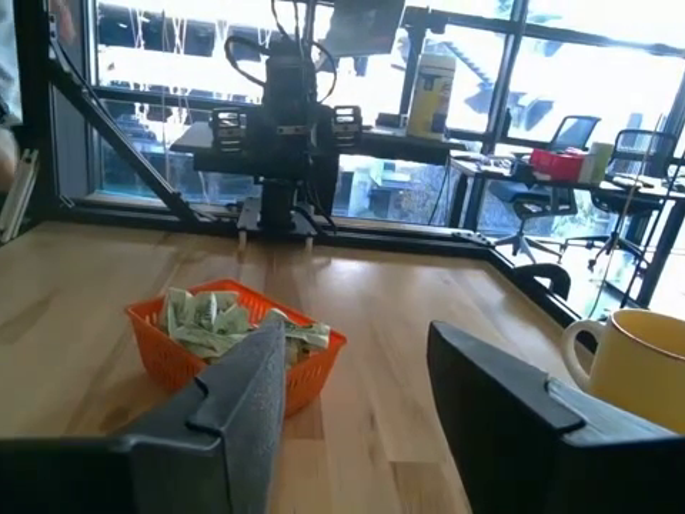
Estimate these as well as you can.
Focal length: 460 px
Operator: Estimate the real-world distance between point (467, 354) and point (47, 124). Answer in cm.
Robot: about 72.3 centimeters
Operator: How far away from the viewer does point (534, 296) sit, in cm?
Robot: about 66.6 centimeters
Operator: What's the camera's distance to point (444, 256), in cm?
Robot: about 79.5 centimeters
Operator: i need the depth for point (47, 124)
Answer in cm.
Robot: about 62.6 centimeters
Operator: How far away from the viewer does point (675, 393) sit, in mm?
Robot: about 328 millimeters
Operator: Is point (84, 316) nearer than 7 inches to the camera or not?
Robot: no
